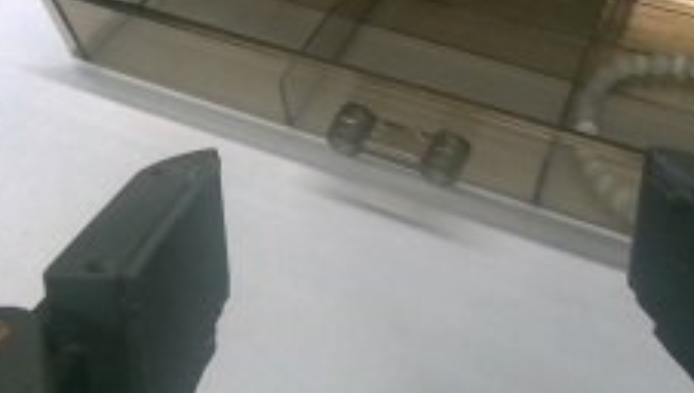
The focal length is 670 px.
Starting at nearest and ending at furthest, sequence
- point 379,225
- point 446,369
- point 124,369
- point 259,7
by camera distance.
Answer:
point 124,369 → point 446,369 → point 379,225 → point 259,7

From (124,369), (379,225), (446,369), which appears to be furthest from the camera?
(379,225)

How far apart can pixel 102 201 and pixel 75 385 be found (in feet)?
0.400

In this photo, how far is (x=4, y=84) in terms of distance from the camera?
21.4 centimetres

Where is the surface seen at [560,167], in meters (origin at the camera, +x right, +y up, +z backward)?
(0.050, 0.007, -0.153)

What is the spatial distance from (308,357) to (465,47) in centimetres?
10.7

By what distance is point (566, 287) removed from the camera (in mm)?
159

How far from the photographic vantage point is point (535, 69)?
197 mm

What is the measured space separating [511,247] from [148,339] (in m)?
0.113

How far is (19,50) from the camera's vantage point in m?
0.223

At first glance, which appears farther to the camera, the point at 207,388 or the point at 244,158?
the point at 244,158

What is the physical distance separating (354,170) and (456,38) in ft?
0.188

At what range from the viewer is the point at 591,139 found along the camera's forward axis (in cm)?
14.1

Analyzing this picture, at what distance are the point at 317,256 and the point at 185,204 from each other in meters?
0.085

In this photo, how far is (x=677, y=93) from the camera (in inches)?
7.39

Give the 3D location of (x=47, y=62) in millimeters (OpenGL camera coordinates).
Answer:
(-95, 43, -219)

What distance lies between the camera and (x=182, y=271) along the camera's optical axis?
84mm

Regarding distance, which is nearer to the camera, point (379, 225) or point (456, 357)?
point (456, 357)

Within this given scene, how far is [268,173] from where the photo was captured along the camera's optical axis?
18.6cm

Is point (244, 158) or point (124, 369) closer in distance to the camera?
point (124, 369)

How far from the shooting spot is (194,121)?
19.9cm

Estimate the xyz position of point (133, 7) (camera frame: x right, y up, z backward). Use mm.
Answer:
(-56, 50, -180)

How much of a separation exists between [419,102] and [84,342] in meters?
0.103
